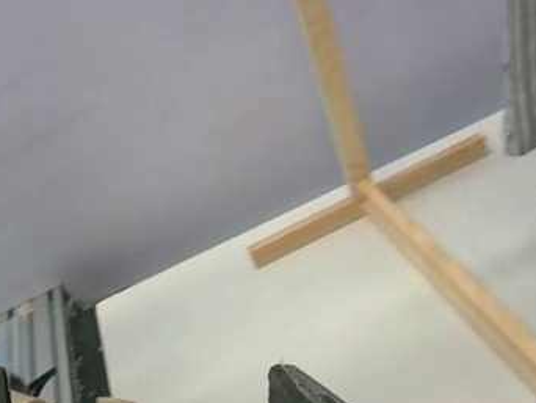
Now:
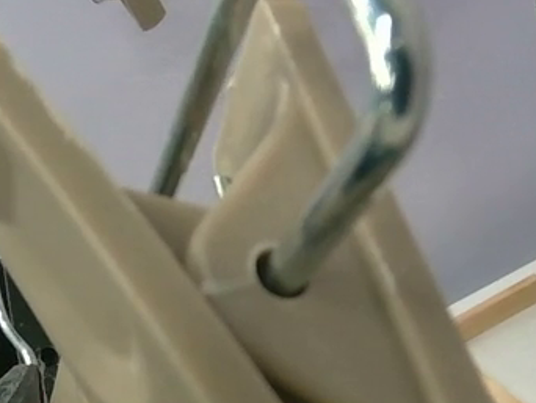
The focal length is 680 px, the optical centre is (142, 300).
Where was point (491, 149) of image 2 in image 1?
[458, 7]
